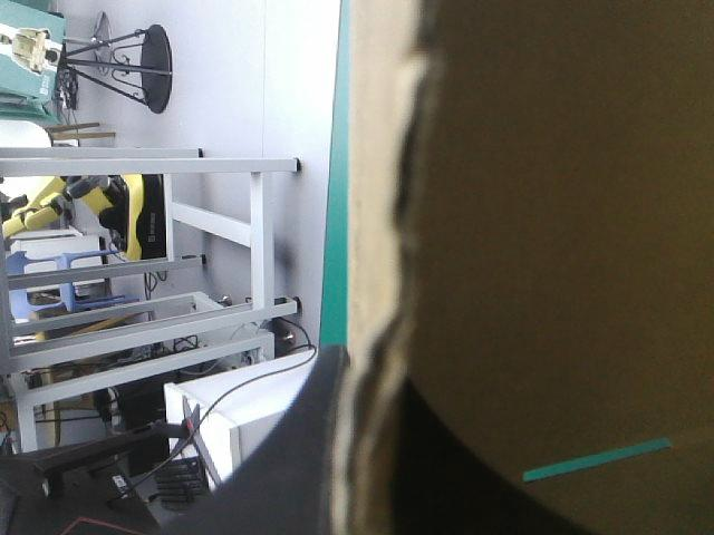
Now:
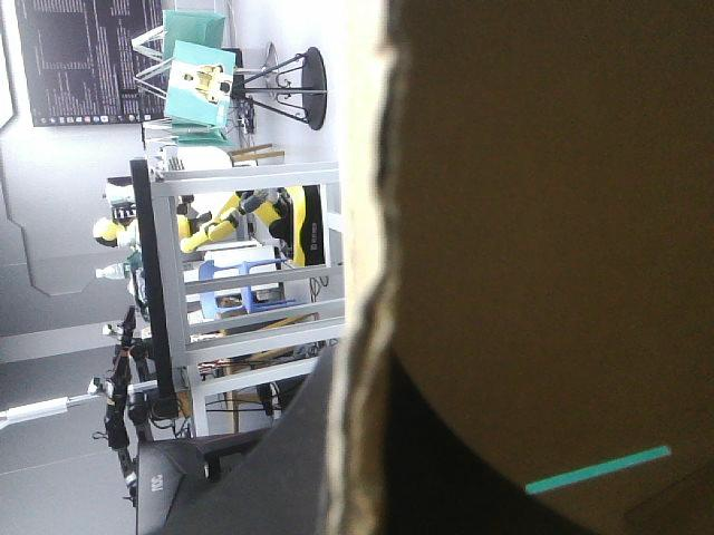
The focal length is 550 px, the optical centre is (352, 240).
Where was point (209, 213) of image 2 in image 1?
[24, 197]
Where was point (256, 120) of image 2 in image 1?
[79, 95]
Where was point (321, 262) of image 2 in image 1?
[162, 255]
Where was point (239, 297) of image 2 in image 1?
[55, 293]
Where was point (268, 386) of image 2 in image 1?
[106, 391]
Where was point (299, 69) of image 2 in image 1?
[139, 46]
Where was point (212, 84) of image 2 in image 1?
[36, 50]
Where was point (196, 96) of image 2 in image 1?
[15, 62]
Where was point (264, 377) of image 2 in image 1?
[105, 381]
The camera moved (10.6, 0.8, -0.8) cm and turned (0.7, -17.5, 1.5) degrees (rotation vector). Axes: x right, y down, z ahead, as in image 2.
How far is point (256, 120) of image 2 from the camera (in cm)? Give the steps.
Same point in image 1: (79, 95)
Lens distortion: small
Without the rotation = (79, 95) rotated by (-0.7, 17.5, -1.5) degrees = (263, 120)
Parallax in x = 263 − 256 = 7 px, too small to triangulate
Depth by eye ≈ 511.5 cm
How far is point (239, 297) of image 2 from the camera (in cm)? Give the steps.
Same point in image 1: (55, 293)
Lens distortion: small
Without the rotation = (55, 293) rotated by (-0.7, 17.5, -1.5) degrees = (248, 299)
Parallax in x = 248 − 239 = 9 px, too small to triangulate
Depth by eye ≈ 475.6 cm
